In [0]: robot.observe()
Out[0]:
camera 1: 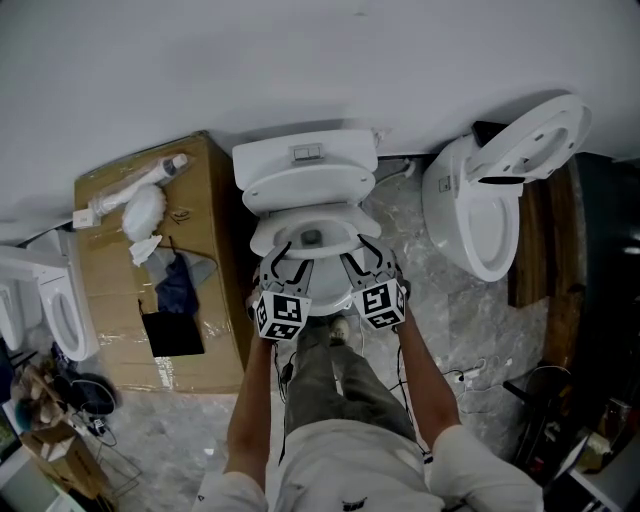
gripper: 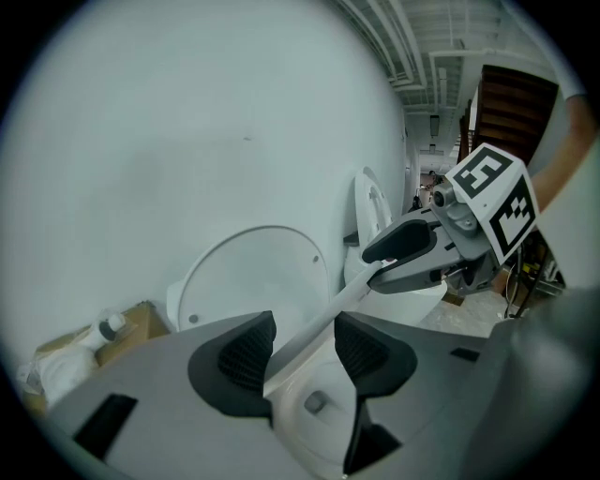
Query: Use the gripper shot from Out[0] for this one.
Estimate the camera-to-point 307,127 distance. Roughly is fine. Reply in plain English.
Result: About 50 centimeters from the camera.
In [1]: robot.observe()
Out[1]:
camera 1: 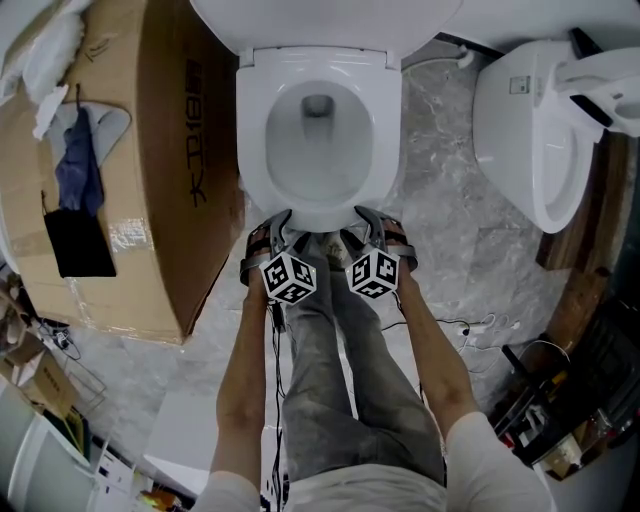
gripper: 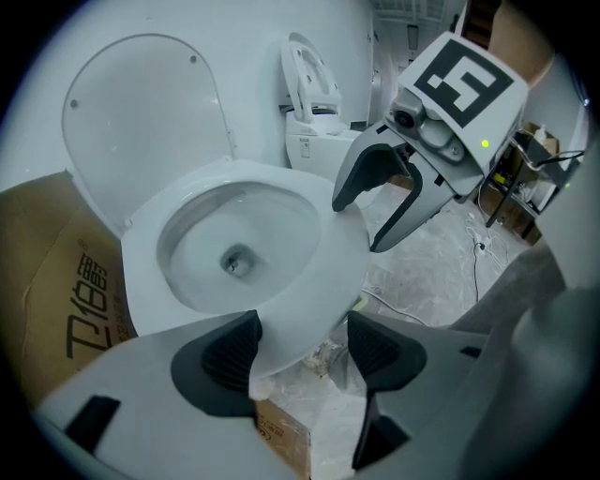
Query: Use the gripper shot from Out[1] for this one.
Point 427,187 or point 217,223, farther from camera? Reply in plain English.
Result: Point 217,223 is more distant.
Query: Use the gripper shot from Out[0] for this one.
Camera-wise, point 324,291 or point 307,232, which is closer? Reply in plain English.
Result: The nearer one is point 324,291.
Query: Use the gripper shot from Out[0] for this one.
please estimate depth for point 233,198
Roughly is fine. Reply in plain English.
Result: Somewhere near 38 centimeters.
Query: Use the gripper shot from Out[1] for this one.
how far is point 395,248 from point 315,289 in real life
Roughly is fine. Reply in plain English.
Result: Estimated: 68 centimeters.
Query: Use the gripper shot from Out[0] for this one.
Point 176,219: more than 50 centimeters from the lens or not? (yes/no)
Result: No.
